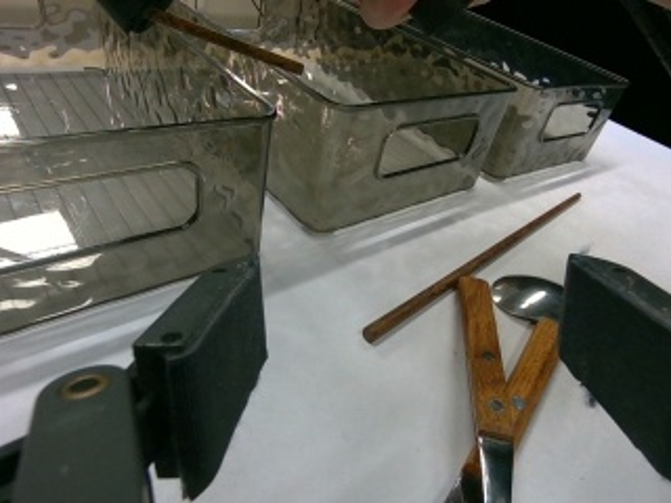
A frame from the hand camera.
> Am I right that the spoon seen at column 527, row 300 is closer to the camera than the wood-handled fork seen at column 487, row 386, or not? Reply YES or NO.
NO
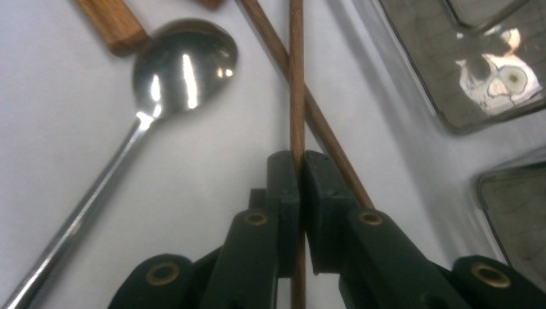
> Am I right that the spot at column 448, row 128 is closer to the camera than the spot at column 98, row 189, or not? Reply YES or NO.
NO
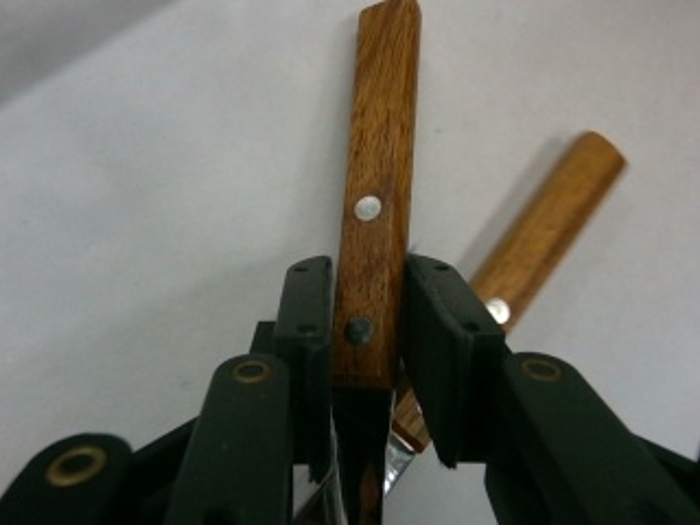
> Am I right that the spot at column 344, row 108 is closer to the camera than the spot at column 3, row 456, or not? Reply YES or NO.
NO
